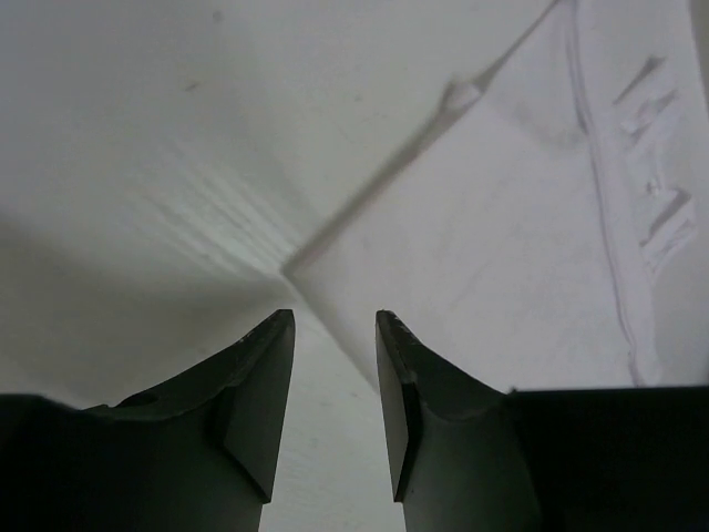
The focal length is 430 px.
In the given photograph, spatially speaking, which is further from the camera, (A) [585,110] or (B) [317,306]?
(A) [585,110]

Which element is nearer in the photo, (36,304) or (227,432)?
(227,432)

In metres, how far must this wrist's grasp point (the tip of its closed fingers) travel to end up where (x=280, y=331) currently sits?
0.026

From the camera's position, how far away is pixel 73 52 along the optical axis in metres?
0.115

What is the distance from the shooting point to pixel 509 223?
0.245m

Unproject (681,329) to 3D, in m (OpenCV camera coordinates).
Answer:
(0.369, 0.063, 0.470)

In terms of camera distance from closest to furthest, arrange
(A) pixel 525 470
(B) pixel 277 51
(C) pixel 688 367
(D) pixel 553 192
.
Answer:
1. (A) pixel 525 470
2. (B) pixel 277 51
3. (D) pixel 553 192
4. (C) pixel 688 367

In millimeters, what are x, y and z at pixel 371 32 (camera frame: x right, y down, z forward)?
(10, -96, 172)

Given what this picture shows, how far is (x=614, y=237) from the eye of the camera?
1.090 ft

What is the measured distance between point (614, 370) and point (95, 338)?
0.396 m

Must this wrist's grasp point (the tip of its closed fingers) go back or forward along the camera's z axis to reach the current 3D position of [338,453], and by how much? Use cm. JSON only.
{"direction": "forward", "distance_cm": 4.3}

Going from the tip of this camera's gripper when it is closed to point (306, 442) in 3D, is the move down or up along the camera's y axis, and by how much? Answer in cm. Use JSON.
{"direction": "down", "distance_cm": 5.5}

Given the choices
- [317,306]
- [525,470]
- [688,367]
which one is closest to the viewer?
[525,470]

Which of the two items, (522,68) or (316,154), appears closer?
(316,154)

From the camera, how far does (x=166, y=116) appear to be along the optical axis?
0.131 metres

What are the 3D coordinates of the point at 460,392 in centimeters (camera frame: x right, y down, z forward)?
(2.0, 2.1, 7.6)

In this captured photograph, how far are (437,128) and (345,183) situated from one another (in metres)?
0.059

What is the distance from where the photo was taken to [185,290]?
0.142m

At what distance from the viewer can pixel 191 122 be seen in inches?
5.35

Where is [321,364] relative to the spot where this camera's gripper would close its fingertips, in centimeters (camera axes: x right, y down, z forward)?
(-0.5, 2.2, 3.1)

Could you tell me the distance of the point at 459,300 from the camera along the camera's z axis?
0.229m

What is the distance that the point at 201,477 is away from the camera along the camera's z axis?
2.48 inches

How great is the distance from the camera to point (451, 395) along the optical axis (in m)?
0.075

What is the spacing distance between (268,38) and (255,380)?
0.116 metres

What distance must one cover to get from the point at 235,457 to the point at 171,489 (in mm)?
23

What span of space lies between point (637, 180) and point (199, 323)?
0.358m

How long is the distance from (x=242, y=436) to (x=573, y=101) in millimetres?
283
